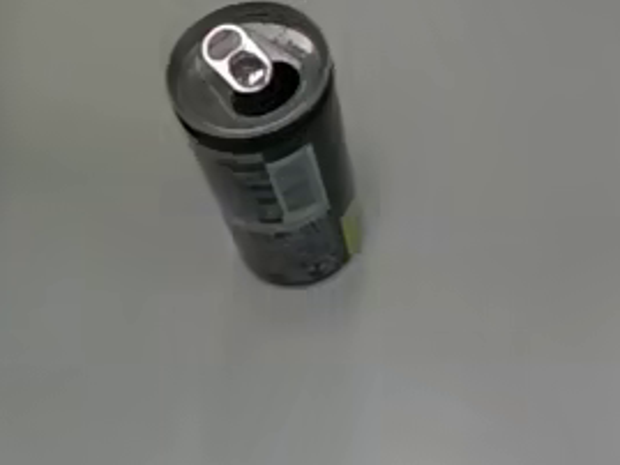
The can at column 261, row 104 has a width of 5 centimeters.
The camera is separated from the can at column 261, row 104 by 28 centimeters.
